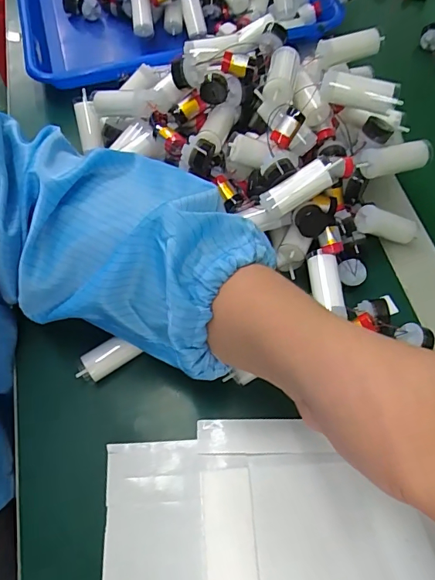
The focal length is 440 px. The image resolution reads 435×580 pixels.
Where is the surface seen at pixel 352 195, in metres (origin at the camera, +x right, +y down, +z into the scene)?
(0.106, -0.074, 0.343)

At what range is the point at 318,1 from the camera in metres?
0.49

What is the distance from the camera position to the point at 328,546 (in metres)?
0.27

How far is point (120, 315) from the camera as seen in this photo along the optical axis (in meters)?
0.25

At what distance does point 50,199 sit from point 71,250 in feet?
0.10

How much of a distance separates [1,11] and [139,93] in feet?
3.65

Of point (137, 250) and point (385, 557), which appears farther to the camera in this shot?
point (385, 557)

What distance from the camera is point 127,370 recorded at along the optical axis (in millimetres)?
308

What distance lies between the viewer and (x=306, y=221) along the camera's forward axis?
302 millimetres

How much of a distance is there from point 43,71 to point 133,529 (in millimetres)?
401

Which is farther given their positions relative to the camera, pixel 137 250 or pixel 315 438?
pixel 315 438

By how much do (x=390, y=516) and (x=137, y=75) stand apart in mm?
376

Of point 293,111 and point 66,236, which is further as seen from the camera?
point 293,111

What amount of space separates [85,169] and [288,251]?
0.484ft

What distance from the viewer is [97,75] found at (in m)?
0.44

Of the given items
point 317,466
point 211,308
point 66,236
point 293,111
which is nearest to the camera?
point 211,308

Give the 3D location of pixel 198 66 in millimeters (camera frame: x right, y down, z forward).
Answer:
(-14, -164, 324)

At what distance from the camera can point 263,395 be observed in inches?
11.69

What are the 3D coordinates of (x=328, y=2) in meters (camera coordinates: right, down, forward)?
(0.121, -0.312, 0.477)

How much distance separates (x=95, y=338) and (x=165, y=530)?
0.419 feet

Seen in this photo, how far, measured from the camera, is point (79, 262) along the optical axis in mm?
251

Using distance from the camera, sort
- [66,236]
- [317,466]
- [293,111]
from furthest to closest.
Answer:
[293,111]
[317,466]
[66,236]

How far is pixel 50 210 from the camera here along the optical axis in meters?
0.25
